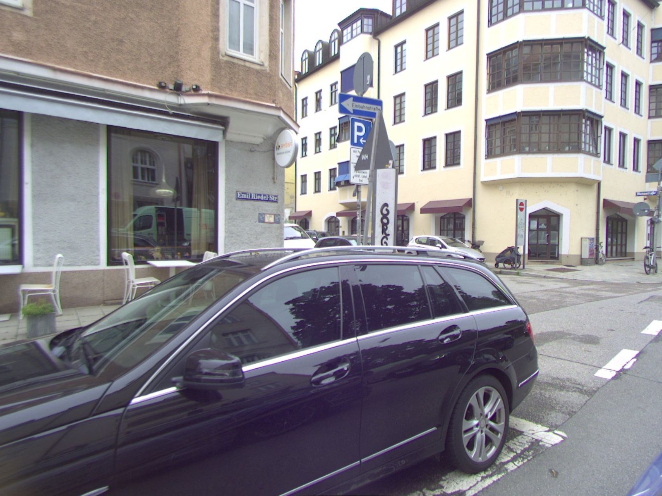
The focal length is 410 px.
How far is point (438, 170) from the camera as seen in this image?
76.9 feet

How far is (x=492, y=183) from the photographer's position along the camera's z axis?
20503 millimetres

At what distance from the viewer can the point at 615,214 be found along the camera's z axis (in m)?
22.1

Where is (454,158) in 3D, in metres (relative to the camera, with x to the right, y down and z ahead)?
(6.98, -4.88, 22.91)

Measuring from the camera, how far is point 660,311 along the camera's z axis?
8.14 metres

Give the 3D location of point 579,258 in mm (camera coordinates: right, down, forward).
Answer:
(11735, 488, 18959)

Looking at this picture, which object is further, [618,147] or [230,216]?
[618,147]

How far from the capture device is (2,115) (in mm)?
6881

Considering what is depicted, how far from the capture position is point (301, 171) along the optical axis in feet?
120

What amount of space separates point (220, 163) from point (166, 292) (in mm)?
6134

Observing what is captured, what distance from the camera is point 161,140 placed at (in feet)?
32.1

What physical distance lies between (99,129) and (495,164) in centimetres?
1760

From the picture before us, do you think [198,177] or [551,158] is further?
[551,158]

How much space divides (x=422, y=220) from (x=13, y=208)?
20.6 metres

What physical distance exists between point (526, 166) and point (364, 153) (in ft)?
53.1

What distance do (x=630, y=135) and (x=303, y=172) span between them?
23.8 m

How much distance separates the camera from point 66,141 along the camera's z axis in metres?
7.05

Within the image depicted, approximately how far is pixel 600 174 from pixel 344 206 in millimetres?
16951

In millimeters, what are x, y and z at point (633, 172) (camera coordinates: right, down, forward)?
(17003, -4096, 22313)

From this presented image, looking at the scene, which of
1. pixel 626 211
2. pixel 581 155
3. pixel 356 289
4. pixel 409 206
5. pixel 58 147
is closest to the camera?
pixel 356 289

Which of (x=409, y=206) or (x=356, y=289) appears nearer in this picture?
(x=356, y=289)

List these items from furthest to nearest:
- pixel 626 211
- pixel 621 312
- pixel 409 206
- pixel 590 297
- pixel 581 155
pixel 409 206
pixel 626 211
pixel 581 155
pixel 590 297
pixel 621 312

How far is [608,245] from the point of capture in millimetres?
20765
